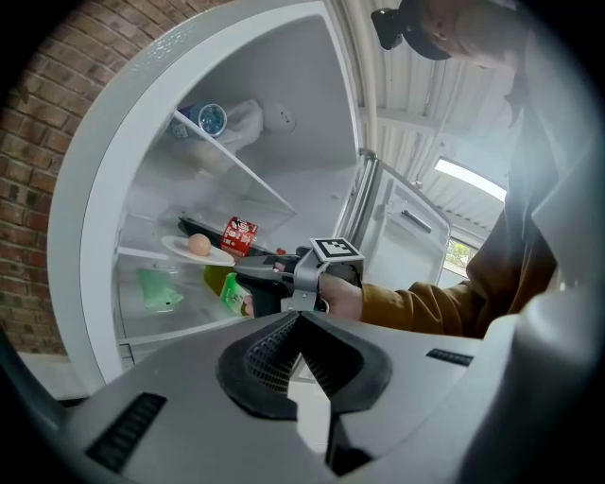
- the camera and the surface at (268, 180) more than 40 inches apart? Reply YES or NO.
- NO
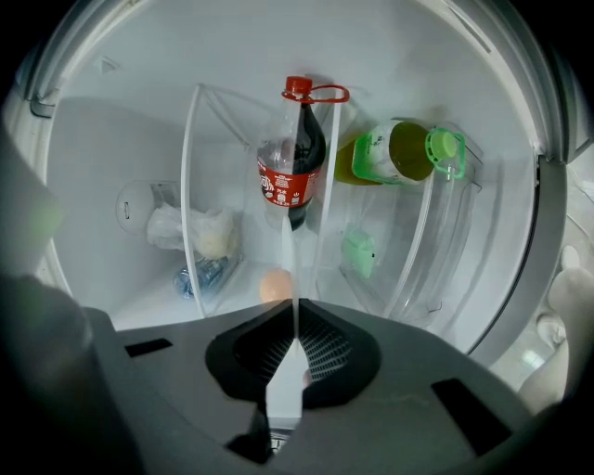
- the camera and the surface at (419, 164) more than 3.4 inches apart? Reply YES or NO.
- YES
